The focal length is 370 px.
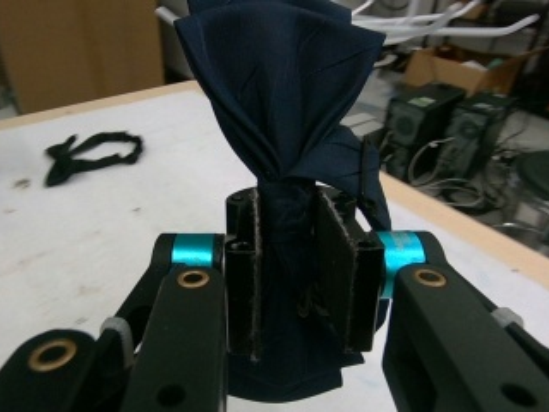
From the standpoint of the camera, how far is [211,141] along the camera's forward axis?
1.783ft

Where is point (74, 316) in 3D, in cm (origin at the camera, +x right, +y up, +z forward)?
(-16.0, -8.9, 28.7)

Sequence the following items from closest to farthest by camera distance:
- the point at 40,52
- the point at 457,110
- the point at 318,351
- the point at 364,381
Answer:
the point at 318,351 < the point at 364,381 < the point at 457,110 < the point at 40,52

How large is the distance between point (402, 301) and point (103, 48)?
2.166 metres

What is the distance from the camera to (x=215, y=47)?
0.308 ft

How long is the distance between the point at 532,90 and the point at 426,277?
2.916 metres

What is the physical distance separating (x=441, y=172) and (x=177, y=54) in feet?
5.712

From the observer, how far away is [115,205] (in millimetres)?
405

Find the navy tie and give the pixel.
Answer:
(283, 95)

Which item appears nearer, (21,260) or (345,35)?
(345,35)

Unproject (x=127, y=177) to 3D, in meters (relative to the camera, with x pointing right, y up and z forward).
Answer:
(-0.184, 0.035, 0.454)

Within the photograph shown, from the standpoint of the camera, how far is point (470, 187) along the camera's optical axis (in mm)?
1662

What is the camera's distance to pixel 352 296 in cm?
7.6

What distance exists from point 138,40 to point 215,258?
219.1 cm

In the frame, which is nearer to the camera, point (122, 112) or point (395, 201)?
point (395, 201)

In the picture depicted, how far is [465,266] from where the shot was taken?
0.363 m

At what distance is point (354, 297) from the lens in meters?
0.076

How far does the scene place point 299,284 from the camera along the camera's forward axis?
0.096 meters
